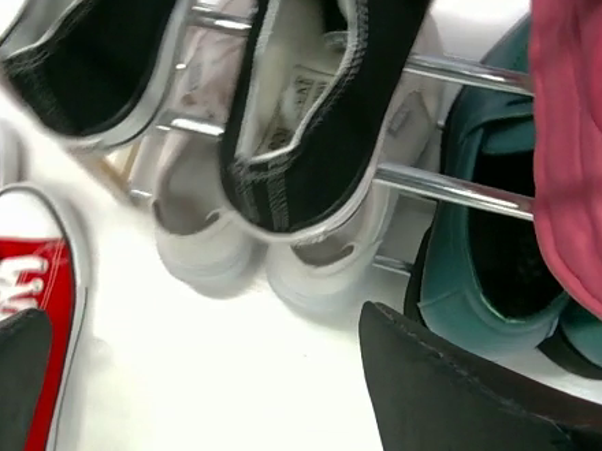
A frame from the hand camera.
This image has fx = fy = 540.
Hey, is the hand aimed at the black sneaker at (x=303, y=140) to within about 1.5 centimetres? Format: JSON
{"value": false}
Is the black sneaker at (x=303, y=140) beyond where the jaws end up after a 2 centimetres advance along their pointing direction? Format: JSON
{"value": true}
